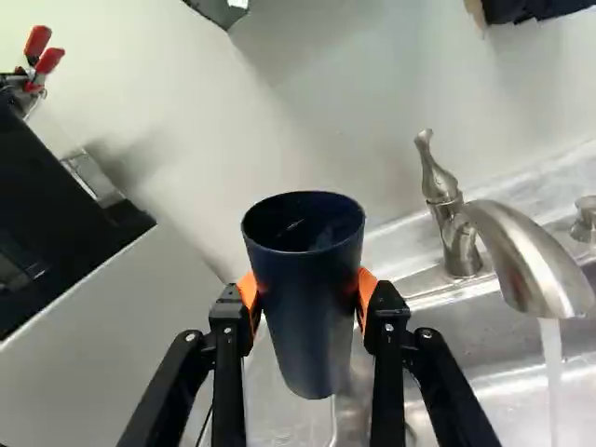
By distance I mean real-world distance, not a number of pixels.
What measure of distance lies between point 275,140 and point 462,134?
0.330m

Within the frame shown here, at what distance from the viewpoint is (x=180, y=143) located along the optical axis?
0.434 meters

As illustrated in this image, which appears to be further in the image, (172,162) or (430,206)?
(172,162)

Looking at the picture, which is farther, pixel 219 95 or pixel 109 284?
pixel 219 95

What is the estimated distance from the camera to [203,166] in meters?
0.452

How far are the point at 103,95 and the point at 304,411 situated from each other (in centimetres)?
65.4

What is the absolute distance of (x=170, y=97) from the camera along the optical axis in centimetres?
39.6

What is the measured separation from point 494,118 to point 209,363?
0.511m

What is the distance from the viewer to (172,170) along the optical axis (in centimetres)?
46.2

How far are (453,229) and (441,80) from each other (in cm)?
24.1

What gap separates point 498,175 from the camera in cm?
40.6

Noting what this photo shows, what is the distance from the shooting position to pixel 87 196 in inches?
13.47

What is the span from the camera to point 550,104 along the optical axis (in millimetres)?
345

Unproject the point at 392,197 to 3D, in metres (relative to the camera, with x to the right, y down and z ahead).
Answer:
(0.172, -0.070, 0.445)

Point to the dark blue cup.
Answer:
(311, 317)

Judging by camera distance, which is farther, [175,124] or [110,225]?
[175,124]

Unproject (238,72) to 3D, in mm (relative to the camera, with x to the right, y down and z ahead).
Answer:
(-113, -269, 369)

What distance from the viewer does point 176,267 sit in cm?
43.3

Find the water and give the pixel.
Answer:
[552,372]
